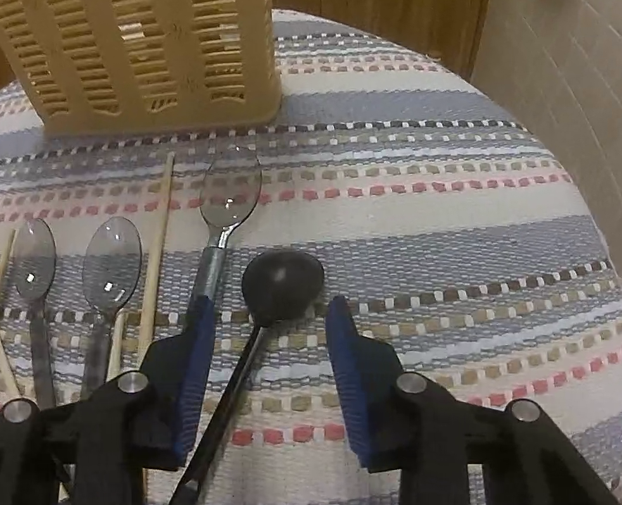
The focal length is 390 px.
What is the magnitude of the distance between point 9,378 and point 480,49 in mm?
1327

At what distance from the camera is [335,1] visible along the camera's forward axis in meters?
1.015

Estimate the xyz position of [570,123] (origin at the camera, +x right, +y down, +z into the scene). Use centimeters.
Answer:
(43.7, -19.8, 51.8)

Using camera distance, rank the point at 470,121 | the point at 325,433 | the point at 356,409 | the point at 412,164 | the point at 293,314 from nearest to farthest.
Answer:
the point at 356,409 < the point at 325,433 < the point at 293,314 < the point at 412,164 < the point at 470,121

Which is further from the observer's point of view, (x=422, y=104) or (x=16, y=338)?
(x=422, y=104)

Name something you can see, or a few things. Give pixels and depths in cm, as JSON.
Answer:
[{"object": "black spoon", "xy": [275, 285], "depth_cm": 17.5}, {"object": "metal-handled spoon", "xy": [227, 197], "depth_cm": 21.7}]

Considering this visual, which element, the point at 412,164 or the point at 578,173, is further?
the point at 578,173

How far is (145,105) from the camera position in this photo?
0.223m

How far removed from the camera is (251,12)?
0.178 m

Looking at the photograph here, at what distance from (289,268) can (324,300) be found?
0.024 metres

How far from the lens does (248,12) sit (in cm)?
17.8

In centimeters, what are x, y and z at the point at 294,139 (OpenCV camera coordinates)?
(-1.0, -7.2, 24.2)

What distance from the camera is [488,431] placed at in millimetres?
73

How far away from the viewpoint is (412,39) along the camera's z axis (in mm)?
1083

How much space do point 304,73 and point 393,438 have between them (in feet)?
0.900

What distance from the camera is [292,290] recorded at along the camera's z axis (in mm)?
174

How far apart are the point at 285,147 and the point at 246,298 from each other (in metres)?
0.108

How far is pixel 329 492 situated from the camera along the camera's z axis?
14.0cm
